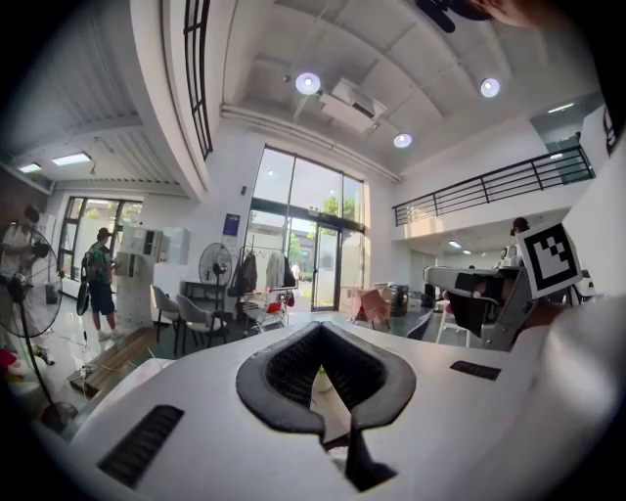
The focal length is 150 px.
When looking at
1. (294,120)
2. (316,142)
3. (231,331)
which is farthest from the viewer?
(316,142)

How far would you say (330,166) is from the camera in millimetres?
4558

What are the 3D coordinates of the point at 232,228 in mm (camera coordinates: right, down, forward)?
(-1821, -456, 2879)

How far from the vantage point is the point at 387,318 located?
115.22 inches

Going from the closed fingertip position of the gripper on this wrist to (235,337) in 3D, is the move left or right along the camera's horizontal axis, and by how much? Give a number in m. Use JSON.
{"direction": "left", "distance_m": 1.308}

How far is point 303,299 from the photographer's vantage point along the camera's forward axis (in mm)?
3807

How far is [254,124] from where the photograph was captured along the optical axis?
9.794 ft

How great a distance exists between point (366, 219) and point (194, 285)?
16.369 feet

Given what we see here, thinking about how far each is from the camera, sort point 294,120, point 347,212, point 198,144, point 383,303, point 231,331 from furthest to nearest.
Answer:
point 347,212, point 294,120, point 383,303, point 231,331, point 198,144

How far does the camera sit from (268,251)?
134.04 inches

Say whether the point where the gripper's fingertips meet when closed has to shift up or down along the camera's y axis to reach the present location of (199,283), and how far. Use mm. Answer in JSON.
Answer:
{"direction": "down", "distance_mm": 561}

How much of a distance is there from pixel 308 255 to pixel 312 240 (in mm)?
458

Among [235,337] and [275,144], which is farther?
[275,144]

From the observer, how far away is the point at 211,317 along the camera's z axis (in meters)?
1.230

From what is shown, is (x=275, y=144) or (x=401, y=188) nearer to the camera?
(x=275, y=144)

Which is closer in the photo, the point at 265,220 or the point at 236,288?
the point at 236,288

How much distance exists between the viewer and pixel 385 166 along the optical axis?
5256 mm

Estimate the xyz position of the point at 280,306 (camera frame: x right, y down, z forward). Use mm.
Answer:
(-529, 797, 1964)

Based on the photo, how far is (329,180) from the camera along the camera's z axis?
4.520 meters

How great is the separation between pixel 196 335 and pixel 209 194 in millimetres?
2728

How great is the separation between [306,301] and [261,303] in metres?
2.111

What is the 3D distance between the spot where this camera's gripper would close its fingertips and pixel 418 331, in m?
1.490

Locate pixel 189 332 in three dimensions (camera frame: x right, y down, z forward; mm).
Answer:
(-2020, 1294, 1713)

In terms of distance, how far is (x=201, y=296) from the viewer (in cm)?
232.8

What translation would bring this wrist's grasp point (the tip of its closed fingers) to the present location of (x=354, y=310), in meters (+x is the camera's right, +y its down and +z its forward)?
(0.795, 1.287, 2.970)

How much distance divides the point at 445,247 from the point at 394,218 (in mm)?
2686

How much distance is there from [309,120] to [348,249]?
4272 millimetres
